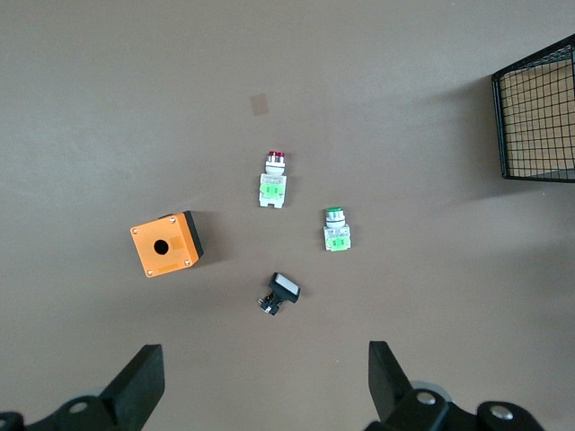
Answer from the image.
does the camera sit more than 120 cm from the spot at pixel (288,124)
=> No
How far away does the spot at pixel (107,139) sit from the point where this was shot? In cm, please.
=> 53.0 cm
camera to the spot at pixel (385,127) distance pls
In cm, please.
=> 51.7 cm
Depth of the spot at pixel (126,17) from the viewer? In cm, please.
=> 50.0 cm
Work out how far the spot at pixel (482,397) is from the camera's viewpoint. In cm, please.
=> 58.4 cm
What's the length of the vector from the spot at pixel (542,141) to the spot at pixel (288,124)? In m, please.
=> 0.368 m
